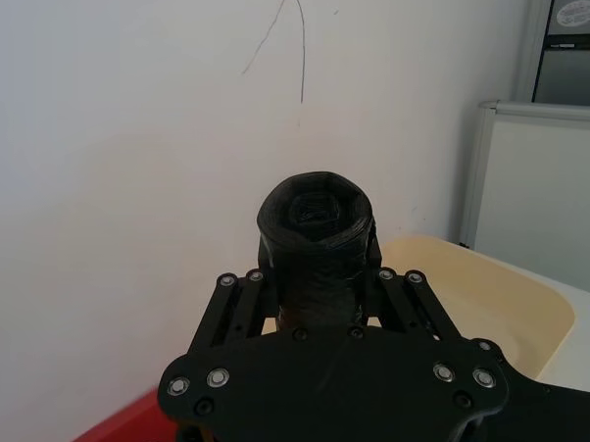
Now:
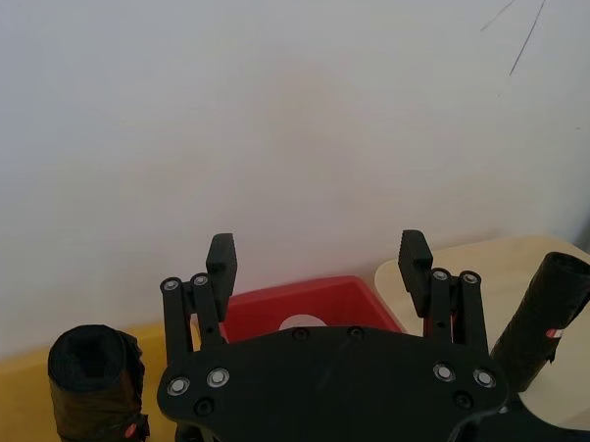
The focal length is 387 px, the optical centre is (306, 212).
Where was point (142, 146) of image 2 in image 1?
out of view
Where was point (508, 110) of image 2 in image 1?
[315, 131]
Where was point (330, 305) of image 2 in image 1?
hidden
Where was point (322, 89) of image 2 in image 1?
[51, 189]
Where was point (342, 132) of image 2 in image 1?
[107, 224]
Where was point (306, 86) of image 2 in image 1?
[22, 194]
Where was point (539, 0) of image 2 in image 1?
[298, 22]
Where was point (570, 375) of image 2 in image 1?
hidden
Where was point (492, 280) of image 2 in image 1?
hidden
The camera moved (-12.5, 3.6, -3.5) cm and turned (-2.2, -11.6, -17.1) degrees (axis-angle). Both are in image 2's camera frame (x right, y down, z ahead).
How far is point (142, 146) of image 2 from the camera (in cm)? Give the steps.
In image 1: out of view, so can't triangulate
Estimated depth ≈ 27.9 cm
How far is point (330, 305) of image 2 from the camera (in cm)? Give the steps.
In image 1: hidden, so can't triangulate
Estimated depth ≈ 46.4 cm
